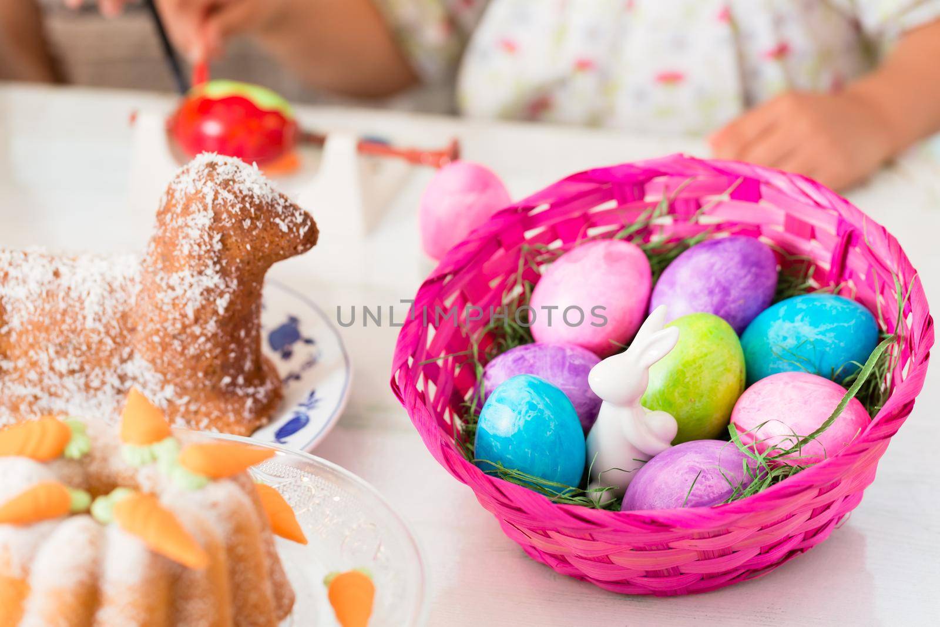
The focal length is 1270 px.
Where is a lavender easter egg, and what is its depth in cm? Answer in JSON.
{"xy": [797, 416], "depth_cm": 51.0}
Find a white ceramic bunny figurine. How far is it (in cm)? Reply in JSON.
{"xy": [625, 410], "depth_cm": 51.1}
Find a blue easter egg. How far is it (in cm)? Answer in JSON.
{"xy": [809, 338], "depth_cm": 55.3}
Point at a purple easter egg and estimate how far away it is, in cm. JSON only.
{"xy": [687, 476], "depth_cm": 49.1}
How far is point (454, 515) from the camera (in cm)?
56.8
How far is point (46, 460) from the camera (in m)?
0.435
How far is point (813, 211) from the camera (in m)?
0.594
